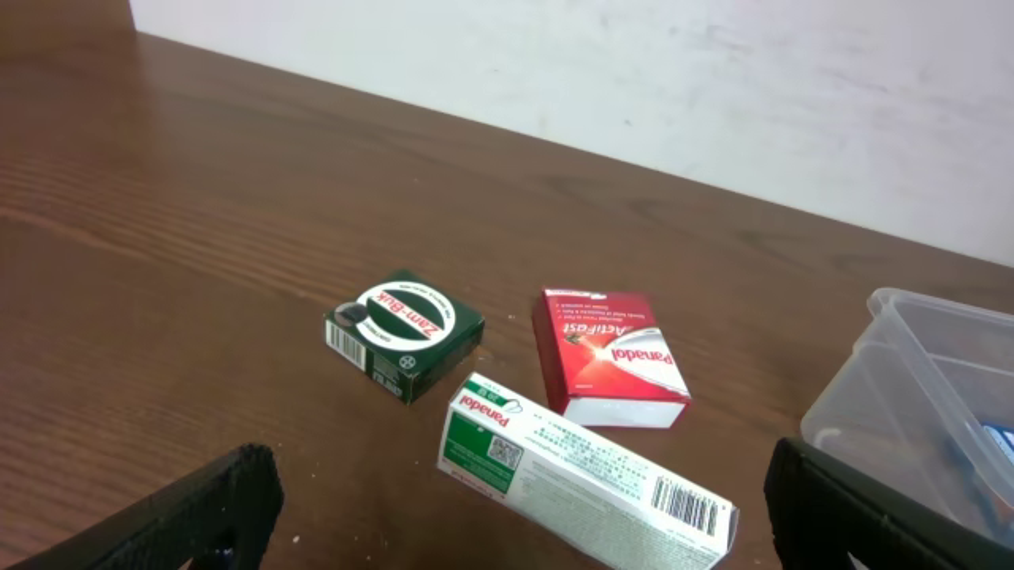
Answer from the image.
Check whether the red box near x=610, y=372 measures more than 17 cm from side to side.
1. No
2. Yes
1. No
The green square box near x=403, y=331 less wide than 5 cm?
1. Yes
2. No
2. No
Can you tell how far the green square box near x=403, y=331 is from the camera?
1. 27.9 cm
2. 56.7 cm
1. 27.9 cm
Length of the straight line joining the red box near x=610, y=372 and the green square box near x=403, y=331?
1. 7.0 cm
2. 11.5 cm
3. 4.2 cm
2. 11.5 cm
